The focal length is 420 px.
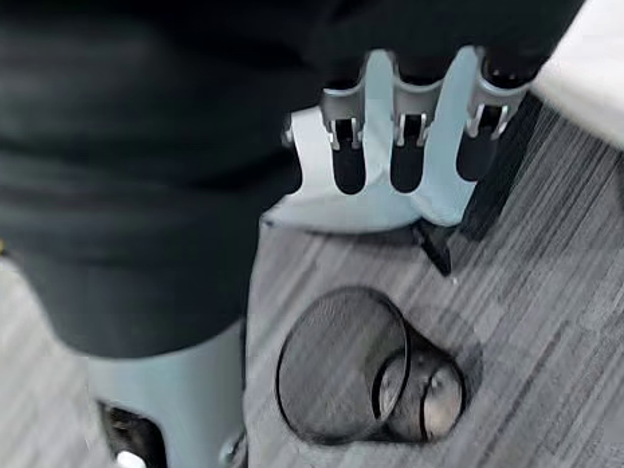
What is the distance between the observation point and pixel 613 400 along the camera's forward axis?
0.557m

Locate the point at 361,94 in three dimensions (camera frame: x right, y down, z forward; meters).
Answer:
(0.016, -0.044, 0.138)

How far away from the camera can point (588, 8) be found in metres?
0.218

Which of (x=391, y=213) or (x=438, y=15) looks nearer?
(x=438, y=15)

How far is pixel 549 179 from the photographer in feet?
2.454

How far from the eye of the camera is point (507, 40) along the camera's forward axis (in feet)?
0.235

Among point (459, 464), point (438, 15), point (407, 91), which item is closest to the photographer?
point (438, 15)

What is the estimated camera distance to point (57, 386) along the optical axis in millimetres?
1468

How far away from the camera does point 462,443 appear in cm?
64.1

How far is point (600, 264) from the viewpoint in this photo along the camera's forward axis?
637 mm

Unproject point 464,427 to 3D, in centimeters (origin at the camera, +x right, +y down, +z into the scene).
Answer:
(24.6, 31.0, 64.8)

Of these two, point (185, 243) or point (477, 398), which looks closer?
point (185, 243)

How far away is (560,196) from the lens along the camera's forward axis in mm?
720

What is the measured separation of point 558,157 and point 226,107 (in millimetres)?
850

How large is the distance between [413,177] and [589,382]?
0.582 metres

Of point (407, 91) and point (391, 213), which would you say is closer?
point (407, 91)

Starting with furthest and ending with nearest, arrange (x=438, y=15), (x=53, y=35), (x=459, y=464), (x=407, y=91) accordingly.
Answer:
(x=459, y=464)
(x=407, y=91)
(x=438, y=15)
(x=53, y=35)

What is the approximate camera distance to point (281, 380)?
0.619m

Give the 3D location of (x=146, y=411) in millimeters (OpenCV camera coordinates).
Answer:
(-24, 26, 61)

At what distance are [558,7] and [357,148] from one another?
11.0cm

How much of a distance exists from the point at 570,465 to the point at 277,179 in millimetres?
698

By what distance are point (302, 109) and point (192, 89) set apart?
1.03 inches

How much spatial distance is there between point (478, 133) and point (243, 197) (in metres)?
0.123
